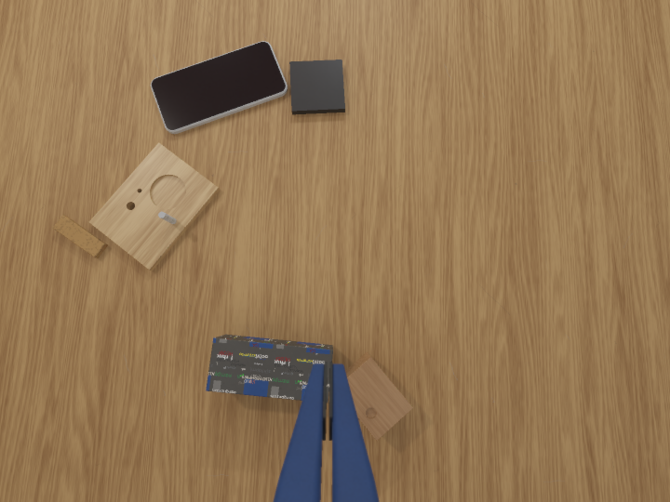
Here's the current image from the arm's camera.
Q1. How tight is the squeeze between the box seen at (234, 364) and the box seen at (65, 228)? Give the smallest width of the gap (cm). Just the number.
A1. 17.7

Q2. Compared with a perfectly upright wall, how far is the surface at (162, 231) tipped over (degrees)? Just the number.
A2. 90

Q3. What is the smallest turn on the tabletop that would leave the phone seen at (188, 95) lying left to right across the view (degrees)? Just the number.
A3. 22

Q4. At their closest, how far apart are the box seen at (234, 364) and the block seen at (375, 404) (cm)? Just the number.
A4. 0.5

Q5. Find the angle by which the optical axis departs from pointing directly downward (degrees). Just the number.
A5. 8

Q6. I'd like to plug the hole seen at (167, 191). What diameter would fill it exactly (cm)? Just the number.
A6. 4.3

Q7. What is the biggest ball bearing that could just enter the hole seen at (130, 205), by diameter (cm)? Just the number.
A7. 1.0

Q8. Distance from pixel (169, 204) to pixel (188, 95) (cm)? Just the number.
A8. 13.9

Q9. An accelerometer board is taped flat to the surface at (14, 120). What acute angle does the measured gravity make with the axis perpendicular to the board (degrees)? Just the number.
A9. 0

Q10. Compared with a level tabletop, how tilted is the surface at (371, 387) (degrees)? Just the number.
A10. 0

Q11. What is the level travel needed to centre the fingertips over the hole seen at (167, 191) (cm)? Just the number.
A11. 25.0

